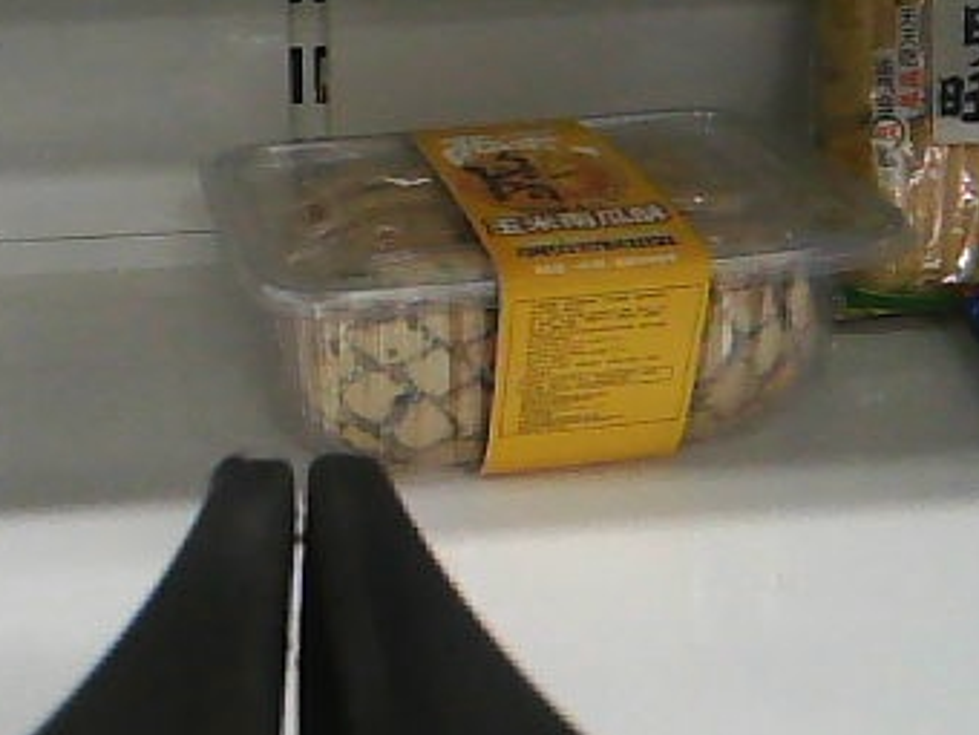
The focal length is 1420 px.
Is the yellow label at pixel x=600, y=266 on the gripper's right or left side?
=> Measured against the claw, the yellow label at pixel x=600, y=266 lies right.
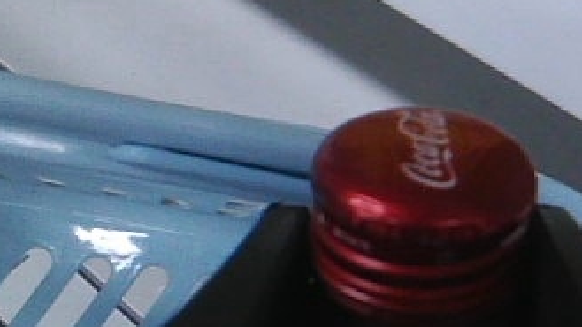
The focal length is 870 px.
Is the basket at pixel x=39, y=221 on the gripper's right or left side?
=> Measured against the claw, the basket at pixel x=39, y=221 lies left.
